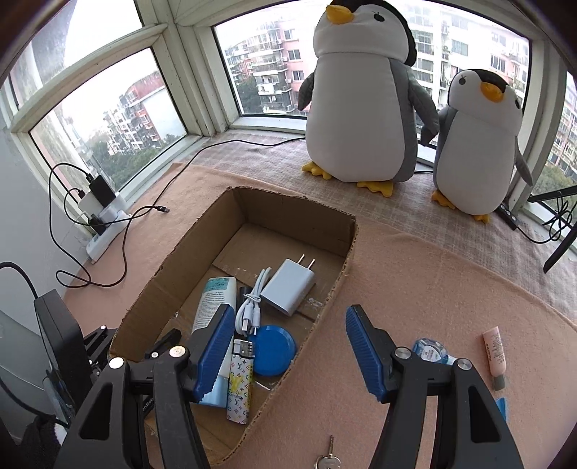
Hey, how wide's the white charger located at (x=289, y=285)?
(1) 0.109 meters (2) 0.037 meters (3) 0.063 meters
2
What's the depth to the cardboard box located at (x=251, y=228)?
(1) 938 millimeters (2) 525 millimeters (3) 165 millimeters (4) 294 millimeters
4
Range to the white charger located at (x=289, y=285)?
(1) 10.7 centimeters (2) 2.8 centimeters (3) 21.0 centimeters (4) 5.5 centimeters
3
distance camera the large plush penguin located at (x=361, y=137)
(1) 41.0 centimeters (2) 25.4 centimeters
2
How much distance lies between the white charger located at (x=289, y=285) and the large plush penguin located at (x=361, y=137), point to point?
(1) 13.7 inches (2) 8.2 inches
2
